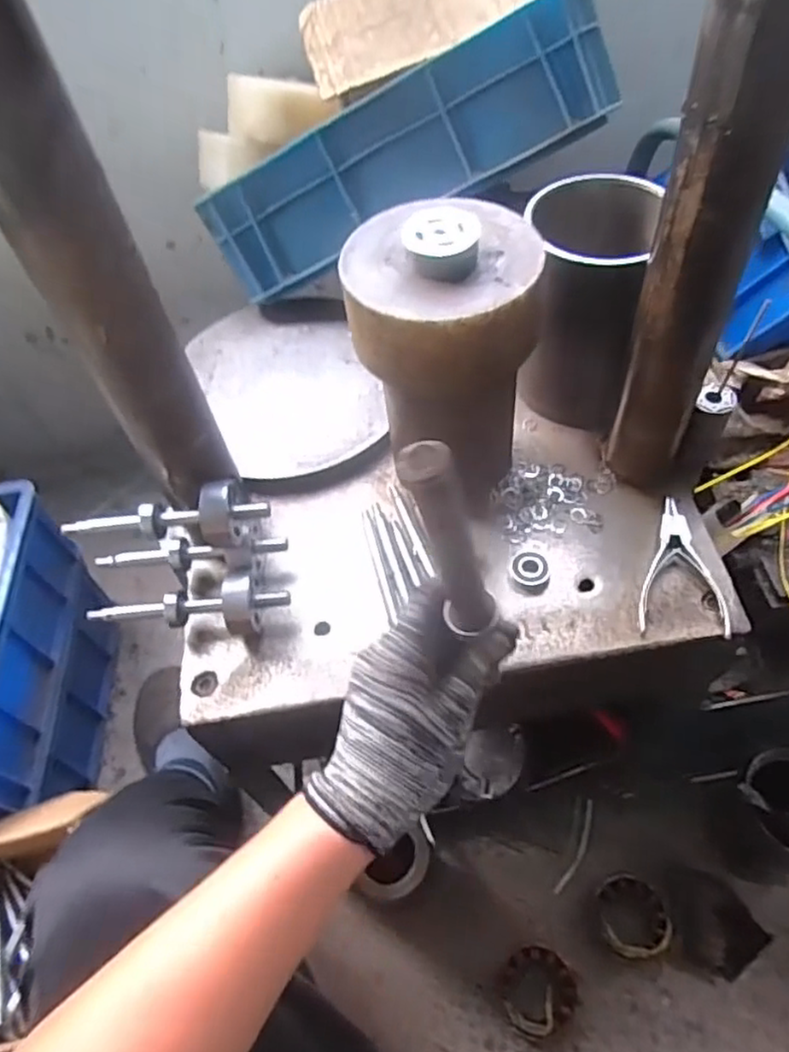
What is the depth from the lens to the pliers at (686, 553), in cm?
57.5
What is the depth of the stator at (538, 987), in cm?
76.5
